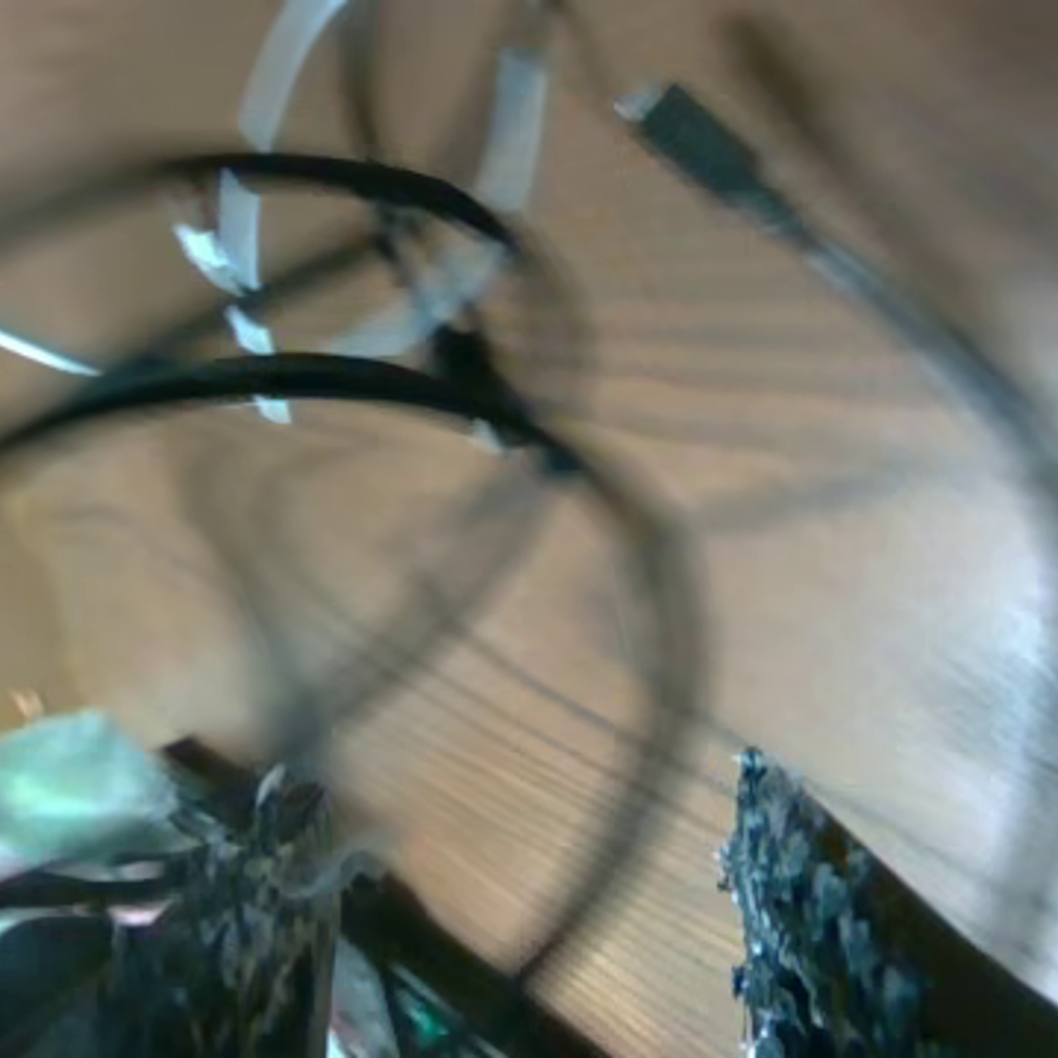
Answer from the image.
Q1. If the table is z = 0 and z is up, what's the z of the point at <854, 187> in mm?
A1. 0 millimetres

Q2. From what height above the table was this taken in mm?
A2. 147 millimetres

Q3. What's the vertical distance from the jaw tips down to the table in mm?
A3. 104 millimetres

